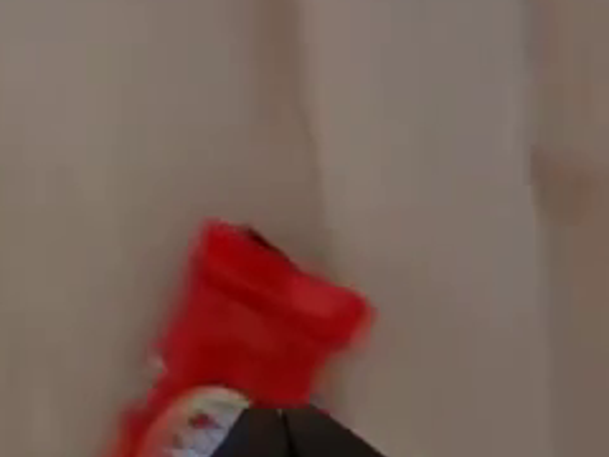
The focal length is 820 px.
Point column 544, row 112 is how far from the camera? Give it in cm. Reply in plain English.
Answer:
Looking through the camera, point column 544, row 112 is about 18.6 centimetres away.
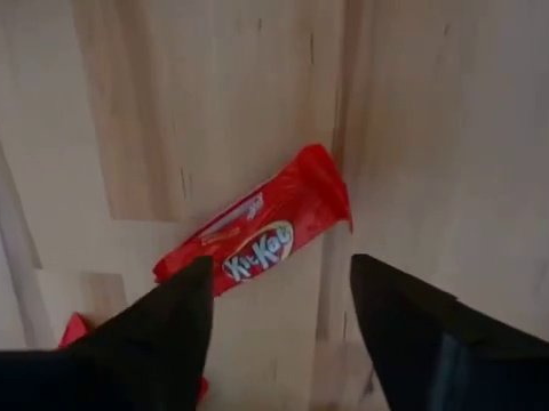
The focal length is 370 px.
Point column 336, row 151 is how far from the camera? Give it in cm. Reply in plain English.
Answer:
Looking through the camera, point column 336, row 151 is about 14.1 centimetres away.
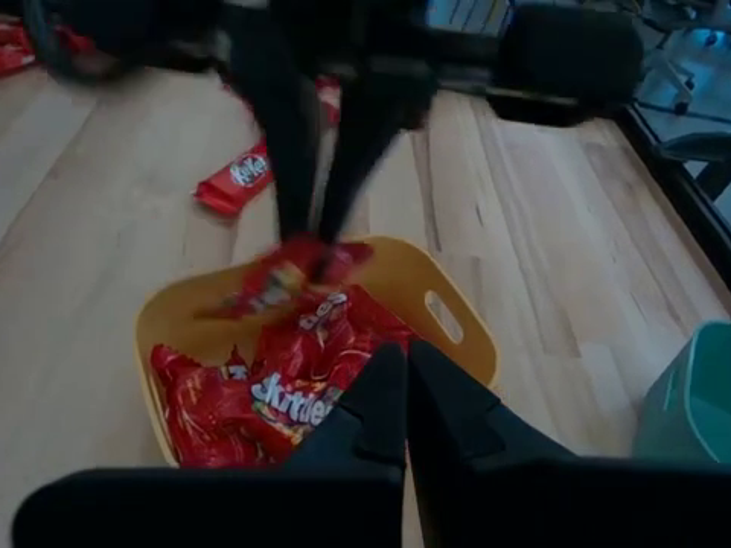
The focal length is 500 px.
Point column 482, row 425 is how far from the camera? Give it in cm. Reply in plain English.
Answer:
Looking through the camera, point column 482, row 425 is about 6.8 centimetres away.
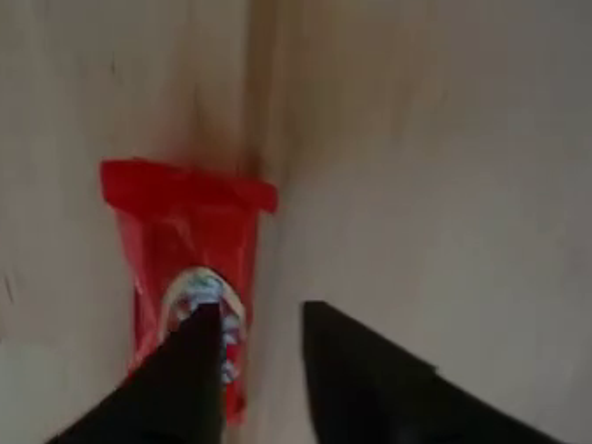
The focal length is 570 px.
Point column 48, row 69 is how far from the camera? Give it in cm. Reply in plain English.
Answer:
Looking through the camera, point column 48, row 69 is about 11.3 centimetres away.
